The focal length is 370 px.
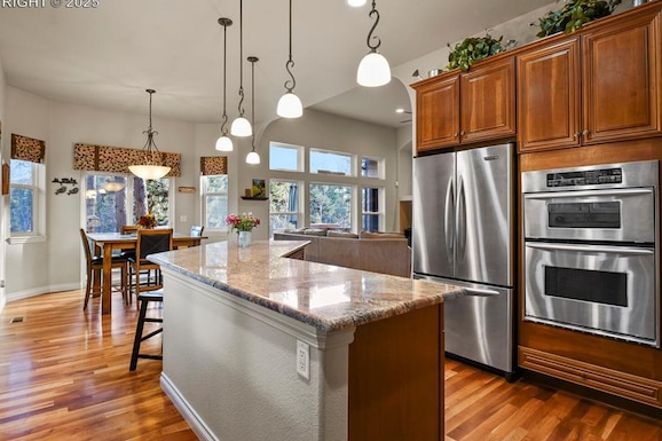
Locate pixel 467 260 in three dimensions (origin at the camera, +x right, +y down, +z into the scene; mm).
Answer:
(1097, 319, 3022)

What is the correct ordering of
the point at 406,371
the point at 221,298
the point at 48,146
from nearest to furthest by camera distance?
the point at 406,371, the point at 221,298, the point at 48,146

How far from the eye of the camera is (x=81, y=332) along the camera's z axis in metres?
3.80

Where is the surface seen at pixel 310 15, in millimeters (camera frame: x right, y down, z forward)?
(-177, -1800, 3231)

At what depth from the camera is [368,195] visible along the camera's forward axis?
9097 mm

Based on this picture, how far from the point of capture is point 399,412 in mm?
1473

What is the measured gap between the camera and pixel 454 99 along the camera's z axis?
321 cm

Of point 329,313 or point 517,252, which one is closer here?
point 329,313

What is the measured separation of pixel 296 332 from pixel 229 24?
3128mm

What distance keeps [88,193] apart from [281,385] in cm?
617

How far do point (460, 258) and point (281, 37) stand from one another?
270 centimetres

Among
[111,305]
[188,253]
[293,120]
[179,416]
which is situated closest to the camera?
[179,416]

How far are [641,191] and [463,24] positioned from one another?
2.07 m

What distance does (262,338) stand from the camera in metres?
1.52

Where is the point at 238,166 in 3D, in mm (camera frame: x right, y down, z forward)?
(-1749, -1025, 7025)

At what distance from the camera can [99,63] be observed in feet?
14.0

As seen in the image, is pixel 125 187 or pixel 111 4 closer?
pixel 111 4

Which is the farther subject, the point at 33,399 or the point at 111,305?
the point at 111,305

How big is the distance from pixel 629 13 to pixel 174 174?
6601 mm

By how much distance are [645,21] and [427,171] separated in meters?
1.67

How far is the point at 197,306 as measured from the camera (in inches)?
82.5

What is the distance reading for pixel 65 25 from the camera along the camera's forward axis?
11.1ft

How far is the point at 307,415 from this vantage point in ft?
4.17
